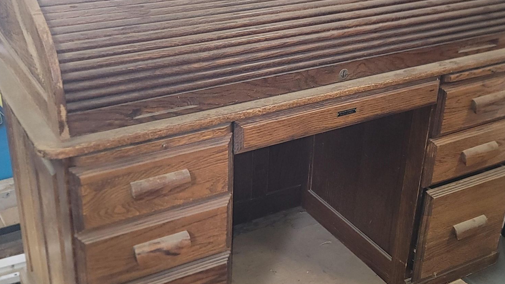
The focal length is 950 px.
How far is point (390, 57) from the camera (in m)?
2.517
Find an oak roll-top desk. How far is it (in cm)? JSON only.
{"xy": [243, 84], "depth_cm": 231.3}
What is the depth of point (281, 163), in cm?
334.2
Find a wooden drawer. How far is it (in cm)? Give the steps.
Pixel: (329, 115)
Edge pixels: (235, 139), (437, 88)
Size in the image = √((437 − 235)² + (139 − 88)²) = 208 px
Physical size ≈ 53.8 cm
Distance from the camera = focal length × physical size / size in the image = 950 × 53.8 / 208 = 245.7 cm
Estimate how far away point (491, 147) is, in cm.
281.4
